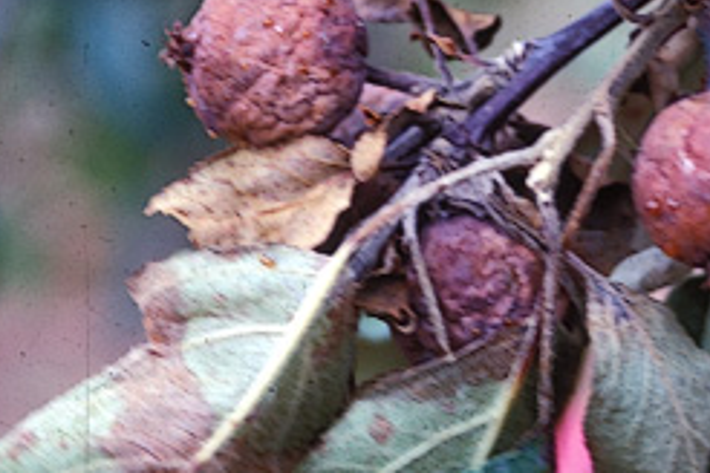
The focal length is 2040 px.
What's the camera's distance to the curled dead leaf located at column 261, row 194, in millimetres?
I'd say 269 millimetres.
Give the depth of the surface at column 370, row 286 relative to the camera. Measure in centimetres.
Its depth is about 26.8 centimetres.
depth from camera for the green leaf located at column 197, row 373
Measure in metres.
The depth is 0.259 metres.
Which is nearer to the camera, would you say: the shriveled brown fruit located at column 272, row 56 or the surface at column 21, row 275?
The shriveled brown fruit located at column 272, row 56 is closest.
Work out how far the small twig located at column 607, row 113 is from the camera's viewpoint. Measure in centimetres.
27.1 centimetres or so.
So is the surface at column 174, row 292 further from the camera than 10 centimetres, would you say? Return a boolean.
True
